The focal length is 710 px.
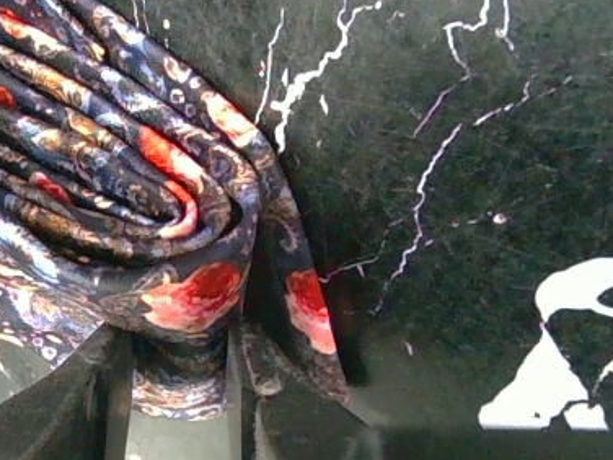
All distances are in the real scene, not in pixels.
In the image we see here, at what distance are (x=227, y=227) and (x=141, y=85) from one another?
0.116ft

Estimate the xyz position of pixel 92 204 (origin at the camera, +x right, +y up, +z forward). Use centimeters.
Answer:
(-3.9, 0.5, 12.4)

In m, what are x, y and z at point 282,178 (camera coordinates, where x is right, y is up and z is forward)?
(-0.005, 0.009, 0.129)

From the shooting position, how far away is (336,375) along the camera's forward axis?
0.467 feet

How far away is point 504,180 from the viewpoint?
10.5cm

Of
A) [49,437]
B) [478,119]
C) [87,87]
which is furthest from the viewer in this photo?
[87,87]

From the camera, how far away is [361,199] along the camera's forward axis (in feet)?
0.402

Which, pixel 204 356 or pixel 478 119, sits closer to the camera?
pixel 478 119

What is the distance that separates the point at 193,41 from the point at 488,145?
0.058 m

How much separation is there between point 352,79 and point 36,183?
0.058 m

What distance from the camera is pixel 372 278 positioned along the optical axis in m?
0.129

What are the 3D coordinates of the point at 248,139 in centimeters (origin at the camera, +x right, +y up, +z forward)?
(-1.1, 1.6, 12.8)

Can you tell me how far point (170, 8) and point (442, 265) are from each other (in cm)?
6.7

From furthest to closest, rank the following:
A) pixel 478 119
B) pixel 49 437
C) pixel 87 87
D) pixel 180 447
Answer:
1. pixel 180 447
2. pixel 87 87
3. pixel 478 119
4. pixel 49 437

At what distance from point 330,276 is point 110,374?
46mm

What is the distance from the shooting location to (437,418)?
0.134 m

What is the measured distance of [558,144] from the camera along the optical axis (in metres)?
0.098

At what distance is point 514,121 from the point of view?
0.329 ft

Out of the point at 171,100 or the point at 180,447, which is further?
the point at 180,447

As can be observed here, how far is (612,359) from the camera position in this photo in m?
0.107

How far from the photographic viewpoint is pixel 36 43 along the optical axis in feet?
0.444

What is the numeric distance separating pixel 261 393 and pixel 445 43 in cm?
5.5

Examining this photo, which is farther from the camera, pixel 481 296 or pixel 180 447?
pixel 180 447
